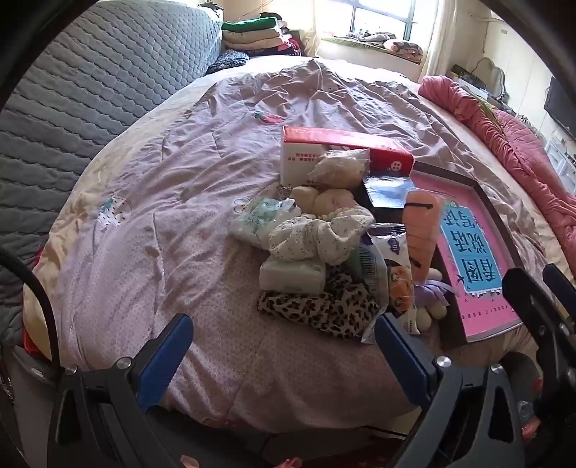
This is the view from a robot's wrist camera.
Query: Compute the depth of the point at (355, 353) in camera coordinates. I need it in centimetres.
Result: 18.3 centimetres
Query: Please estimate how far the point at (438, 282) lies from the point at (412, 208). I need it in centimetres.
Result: 8.3 centimetres
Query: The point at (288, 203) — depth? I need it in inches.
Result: 8.2 inches
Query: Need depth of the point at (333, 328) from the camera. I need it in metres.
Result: 0.182 metres
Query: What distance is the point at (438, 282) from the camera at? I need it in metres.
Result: 0.191 metres
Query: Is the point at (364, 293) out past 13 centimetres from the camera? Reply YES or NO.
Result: YES
